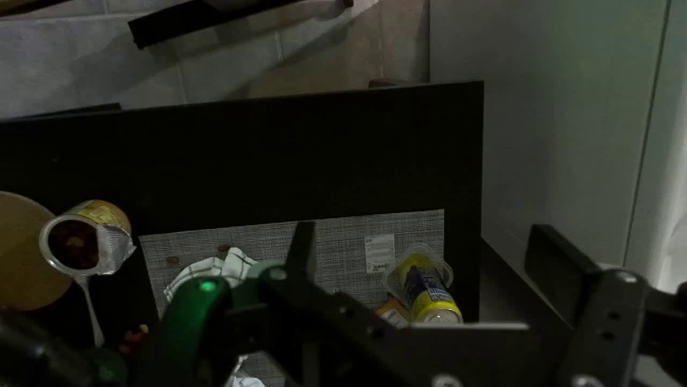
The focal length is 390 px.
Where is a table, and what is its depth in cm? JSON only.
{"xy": [242, 172], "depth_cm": 54.7}
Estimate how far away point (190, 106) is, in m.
0.516
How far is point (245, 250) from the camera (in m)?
0.582
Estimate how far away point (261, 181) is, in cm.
55.3
